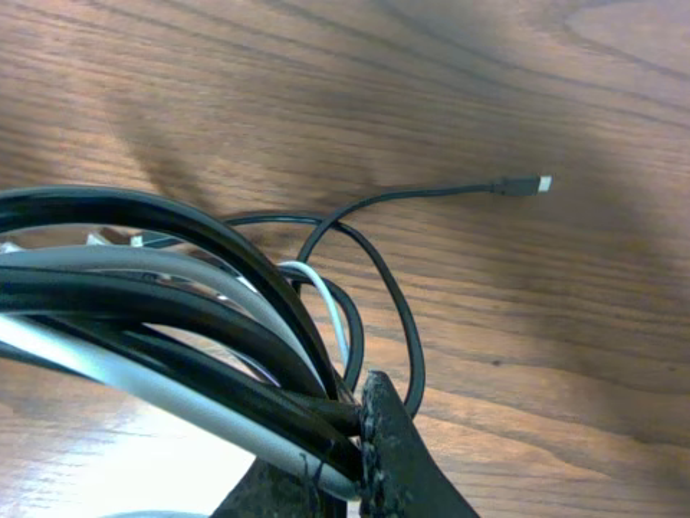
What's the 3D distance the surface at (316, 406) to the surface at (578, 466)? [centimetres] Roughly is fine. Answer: 21
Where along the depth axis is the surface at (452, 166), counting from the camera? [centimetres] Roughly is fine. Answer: 25
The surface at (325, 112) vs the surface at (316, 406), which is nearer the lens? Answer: surface at (316, 406)
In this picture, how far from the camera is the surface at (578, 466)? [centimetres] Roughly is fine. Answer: 24
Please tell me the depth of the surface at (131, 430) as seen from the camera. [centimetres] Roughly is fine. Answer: 21
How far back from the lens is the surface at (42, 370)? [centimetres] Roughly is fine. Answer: 21
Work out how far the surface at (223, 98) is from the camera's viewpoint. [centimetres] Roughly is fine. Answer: 23
